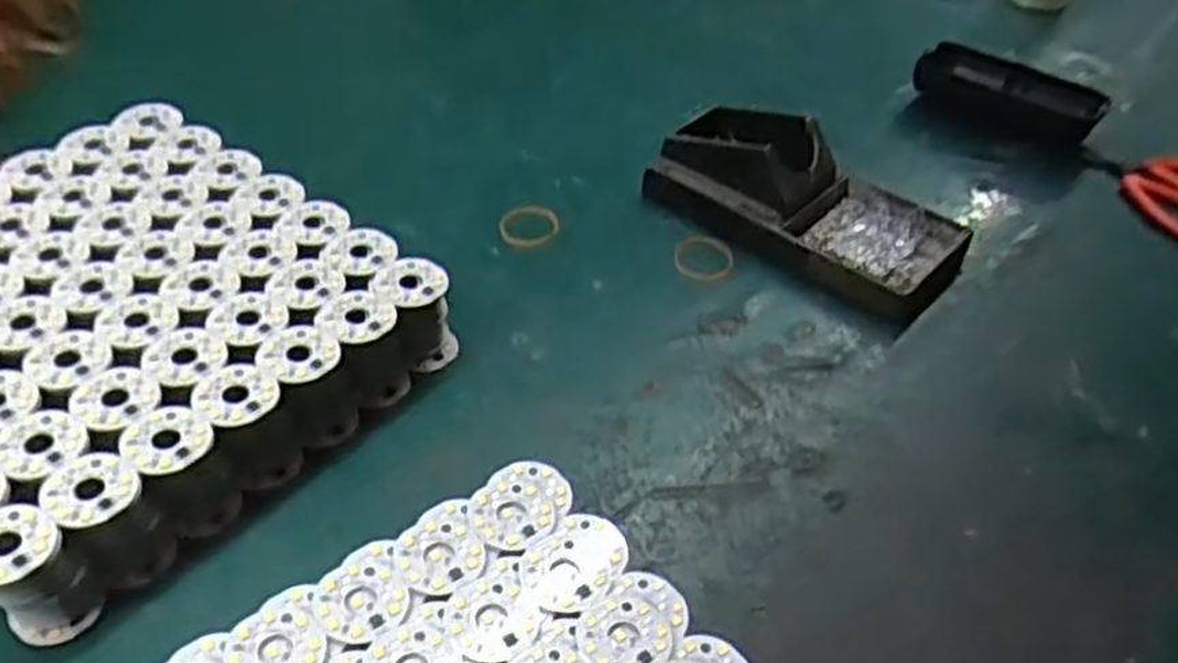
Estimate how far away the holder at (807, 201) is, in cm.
48.9
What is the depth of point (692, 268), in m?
0.478
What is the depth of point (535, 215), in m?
0.491
